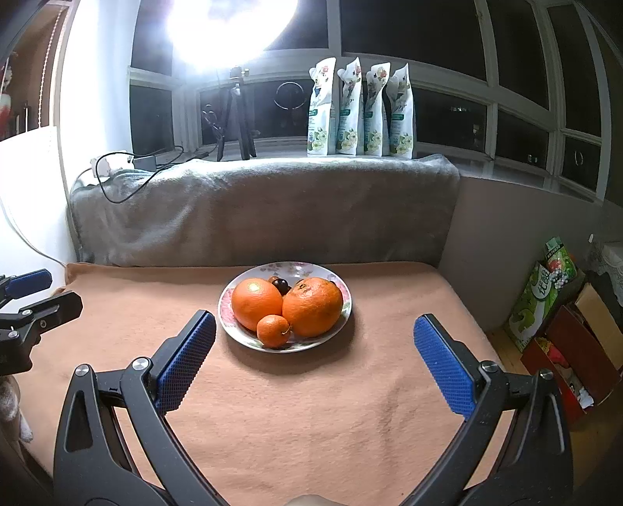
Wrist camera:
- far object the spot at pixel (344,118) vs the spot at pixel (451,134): the spot at pixel (451,134)
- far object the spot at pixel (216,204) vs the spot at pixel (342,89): the spot at pixel (342,89)
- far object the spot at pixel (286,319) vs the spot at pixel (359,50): the spot at pixel (359,50)
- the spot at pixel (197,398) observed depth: 20 cm
